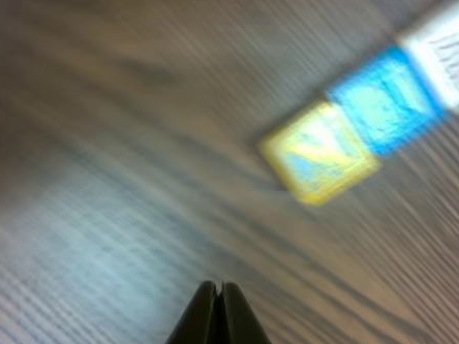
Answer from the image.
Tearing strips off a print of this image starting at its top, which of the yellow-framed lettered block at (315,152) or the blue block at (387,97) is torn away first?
The blue block

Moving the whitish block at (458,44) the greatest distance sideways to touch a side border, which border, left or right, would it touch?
Left

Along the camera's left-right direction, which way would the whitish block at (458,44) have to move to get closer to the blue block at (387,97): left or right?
Left

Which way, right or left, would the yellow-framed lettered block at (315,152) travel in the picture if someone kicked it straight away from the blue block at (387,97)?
Left

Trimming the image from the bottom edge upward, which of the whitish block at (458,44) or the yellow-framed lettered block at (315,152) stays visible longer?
The whitish block

